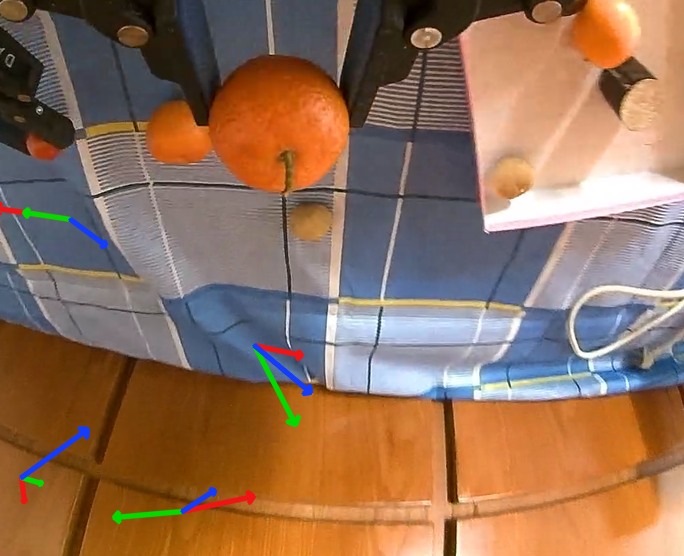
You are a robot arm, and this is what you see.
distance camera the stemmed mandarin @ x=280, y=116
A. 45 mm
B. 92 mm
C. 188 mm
B

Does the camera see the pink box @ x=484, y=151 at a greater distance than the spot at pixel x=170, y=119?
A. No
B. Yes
B

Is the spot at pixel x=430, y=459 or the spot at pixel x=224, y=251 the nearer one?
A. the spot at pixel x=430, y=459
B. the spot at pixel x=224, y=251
B

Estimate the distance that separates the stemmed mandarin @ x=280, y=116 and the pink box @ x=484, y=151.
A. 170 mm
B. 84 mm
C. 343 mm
A

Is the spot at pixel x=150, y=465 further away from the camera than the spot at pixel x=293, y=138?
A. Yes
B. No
A

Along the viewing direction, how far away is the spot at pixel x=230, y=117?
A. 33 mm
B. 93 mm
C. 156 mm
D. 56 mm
B

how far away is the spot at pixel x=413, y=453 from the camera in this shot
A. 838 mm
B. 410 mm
B

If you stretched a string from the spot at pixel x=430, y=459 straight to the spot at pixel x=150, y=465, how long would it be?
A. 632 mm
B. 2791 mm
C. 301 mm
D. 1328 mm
C

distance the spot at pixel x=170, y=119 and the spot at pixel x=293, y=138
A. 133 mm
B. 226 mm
A

